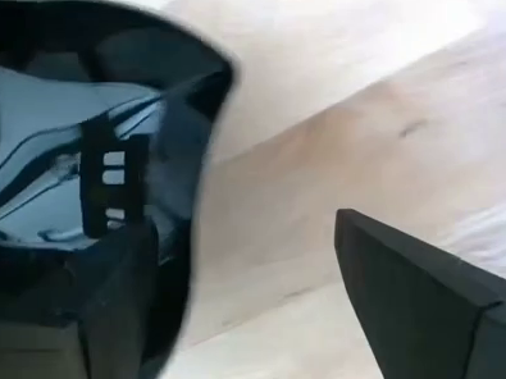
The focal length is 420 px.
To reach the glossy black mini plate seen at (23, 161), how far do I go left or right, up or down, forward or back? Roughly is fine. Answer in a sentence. The fingertips will meet the glossy black mini plate seen at (23, 161) after a gripper-frame move of 6 centimeters left, 1 centimeter up and 1 centimeter forward.
